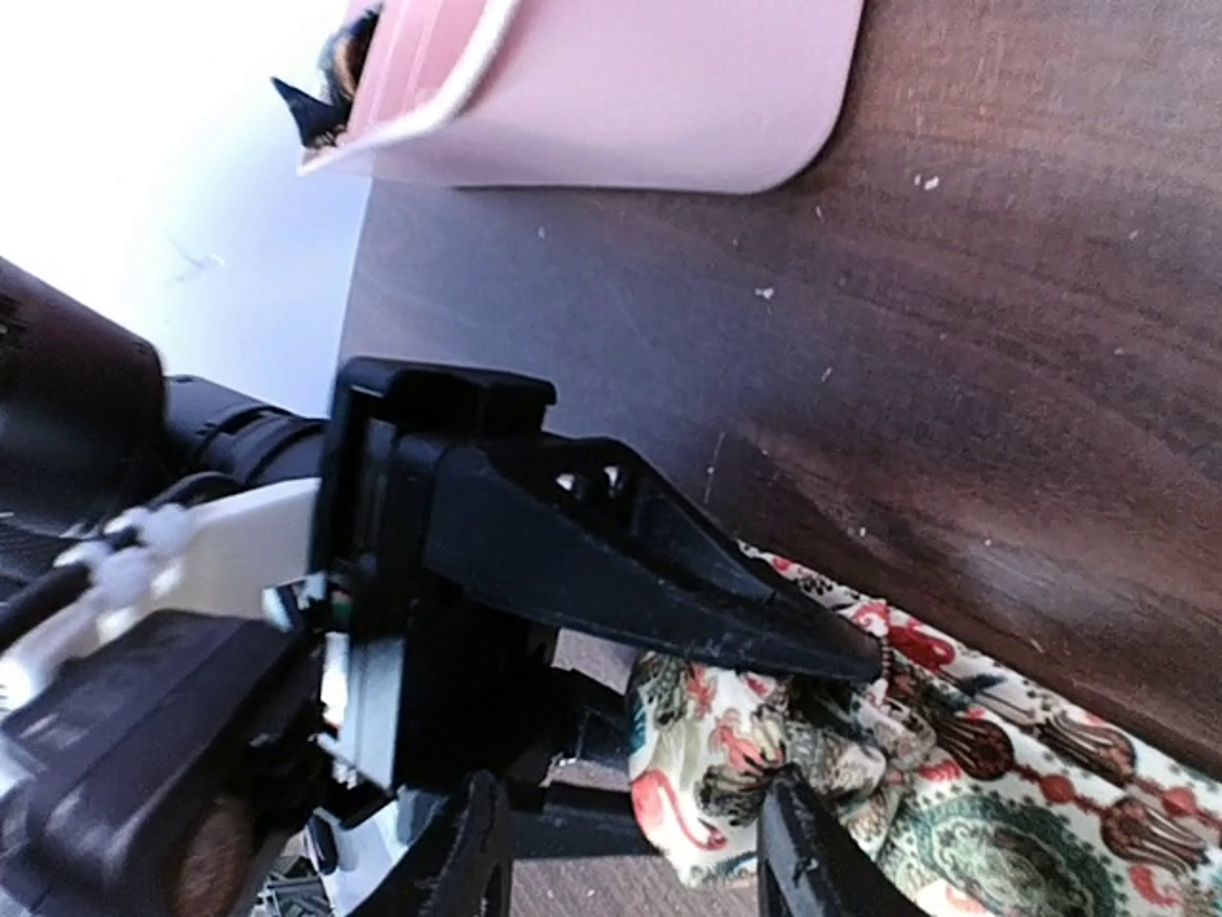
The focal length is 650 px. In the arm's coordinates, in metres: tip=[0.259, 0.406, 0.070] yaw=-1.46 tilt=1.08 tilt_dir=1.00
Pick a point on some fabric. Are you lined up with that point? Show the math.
Fabric: at (1003, 803)
Going straight down, the gripper lands at: (631, 801)
Gap right in the picture ≈ 0.042 m
Gap up in the picture ≈ -0.005 m
Picture right, in the arm's axes = (cos(yaw), sin(yaw)) = (cos(-1.46), sin(-1.46)) = (0.111, -0.994)
Picture up, in the arm's axes = (-sin(yaw), cos(yaw)) = (0.994, 0.111)
Move = gap right × picture right + gap up × picture up = 0.042 × (0.111, -0.994) + (-0.005) × (0.994, 0.111) = (0.000, -0.042) m
Target = tip + move = (0.259, 0.406) + (0.000, -0.042) = (0.259, 0.364) m
Length of the move = √(0.000² + (-0.042)²) = 0.042 m
Lined up (within 0.02 m)? 0.042 ≥ 0.02, so no
